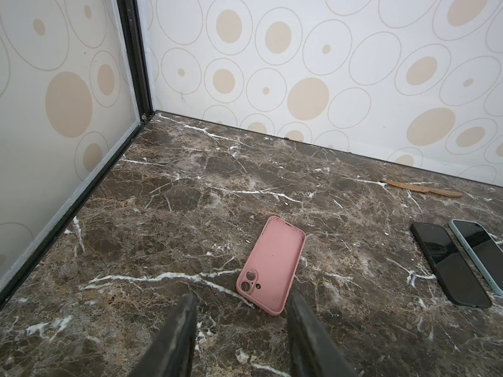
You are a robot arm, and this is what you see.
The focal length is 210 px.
- length of the pink phone case near (269, 268) (cm): 15.0
- nearest pick (the pink phone case near (269, 268), the small wooden knife near (414, 188)): pink phone case
- the black phone near (461, 286) depth value (cm): 36.8
- the pink phone case near (269, 268) grasp width (cm): 7.5
- range the pink phone case near (269, 268) to the small wooden knife near (414, 188) (cm): 45.0
